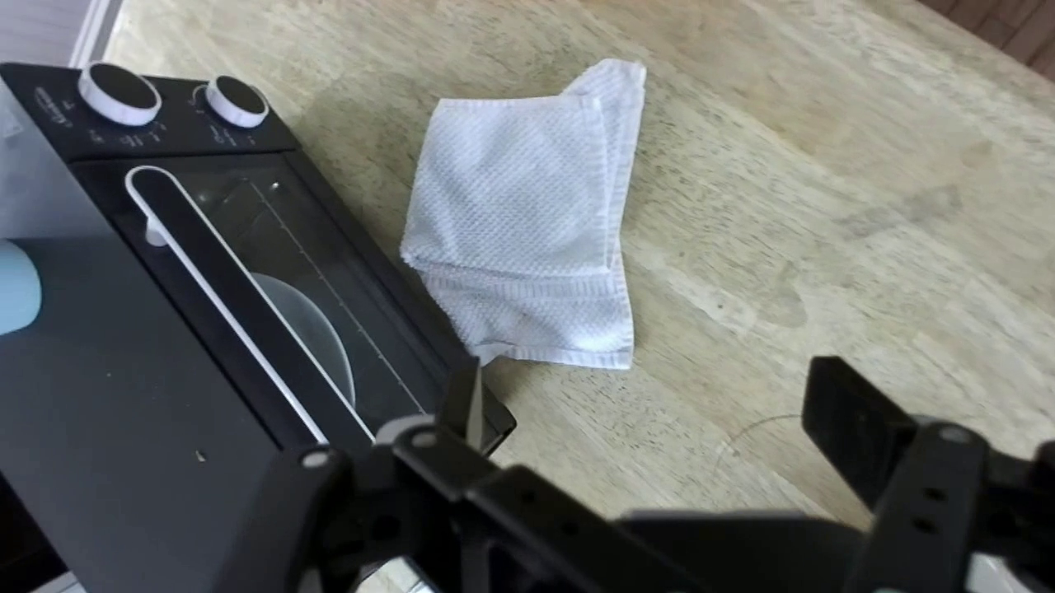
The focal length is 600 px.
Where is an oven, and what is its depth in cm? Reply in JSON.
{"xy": [124, 371], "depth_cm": 34.2}
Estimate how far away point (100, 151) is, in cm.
34.5
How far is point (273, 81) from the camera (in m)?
0.533
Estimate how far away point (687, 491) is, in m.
0.468
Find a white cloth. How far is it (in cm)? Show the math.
Location: (519, 198)
Edge pixels: (514, 358), (525, 99)
Size in the image = √((525 - 514)² + (358 - 99)²) = 259 px
Actual size ≈ 19.8 cm
Distance = focal length · actual size / size in the image = 600 · 19.8 / 259 = 45.9 cm
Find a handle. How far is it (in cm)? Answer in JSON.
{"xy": [247, 305], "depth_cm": 31.0}
